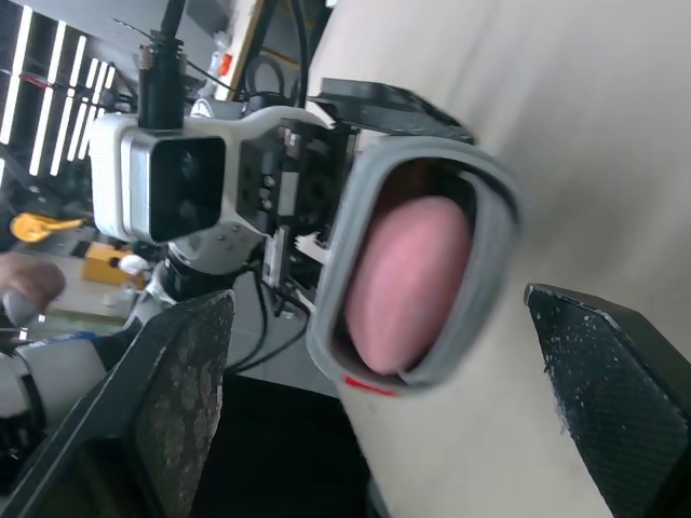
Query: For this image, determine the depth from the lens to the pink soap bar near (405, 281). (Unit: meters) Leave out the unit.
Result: 0.093
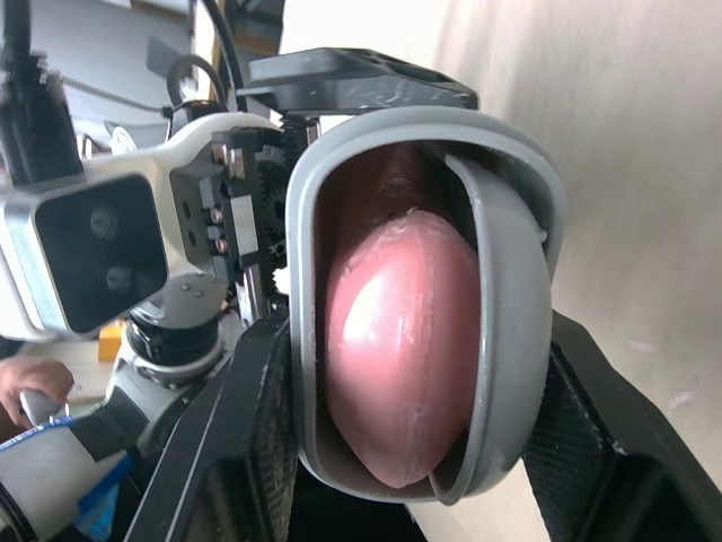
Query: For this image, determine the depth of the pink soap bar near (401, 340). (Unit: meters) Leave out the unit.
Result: 0.058
